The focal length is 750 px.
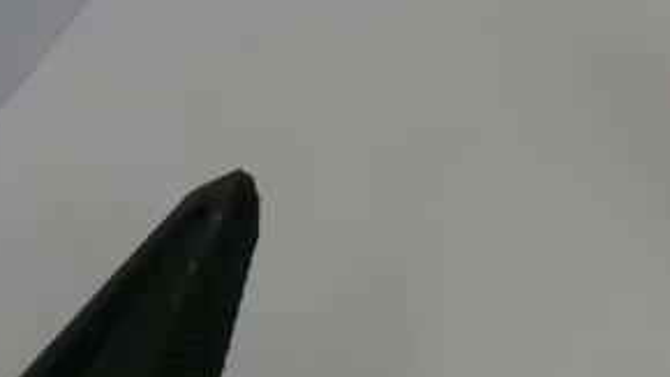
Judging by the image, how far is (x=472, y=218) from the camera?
0.33m

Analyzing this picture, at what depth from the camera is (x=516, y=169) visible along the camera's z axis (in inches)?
13.75

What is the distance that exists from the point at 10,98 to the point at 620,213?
0.34m

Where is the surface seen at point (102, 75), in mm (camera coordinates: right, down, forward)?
(-130, -64, 461)

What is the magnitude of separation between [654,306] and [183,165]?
9.19 inches

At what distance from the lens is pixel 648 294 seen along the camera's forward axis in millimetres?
280

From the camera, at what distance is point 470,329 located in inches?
11.11

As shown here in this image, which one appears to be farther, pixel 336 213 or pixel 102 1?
pixel 102 1

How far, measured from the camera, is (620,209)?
32.0 cm

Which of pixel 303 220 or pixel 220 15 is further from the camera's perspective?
pixel 220 15

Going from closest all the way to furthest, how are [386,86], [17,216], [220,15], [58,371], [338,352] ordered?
[58,371], [338,352], [17,216], [386,86], [220,15]

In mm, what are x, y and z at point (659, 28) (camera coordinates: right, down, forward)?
(196, -97, 429)

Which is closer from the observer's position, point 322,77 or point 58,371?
point 58,371

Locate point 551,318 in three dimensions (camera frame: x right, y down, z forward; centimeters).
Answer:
(8.4, 5.0, 28.0)

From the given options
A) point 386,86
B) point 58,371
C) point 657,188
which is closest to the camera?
point 58,371

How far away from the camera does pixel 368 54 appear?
1.465ft

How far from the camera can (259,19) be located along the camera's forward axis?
0.49 metres

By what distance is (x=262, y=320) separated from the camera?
302 mm

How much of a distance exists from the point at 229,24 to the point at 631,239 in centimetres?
29.5

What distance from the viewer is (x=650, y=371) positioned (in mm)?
254

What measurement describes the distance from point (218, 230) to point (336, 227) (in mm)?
232

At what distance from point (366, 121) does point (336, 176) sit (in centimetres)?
4.5

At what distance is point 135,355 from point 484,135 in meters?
0.31
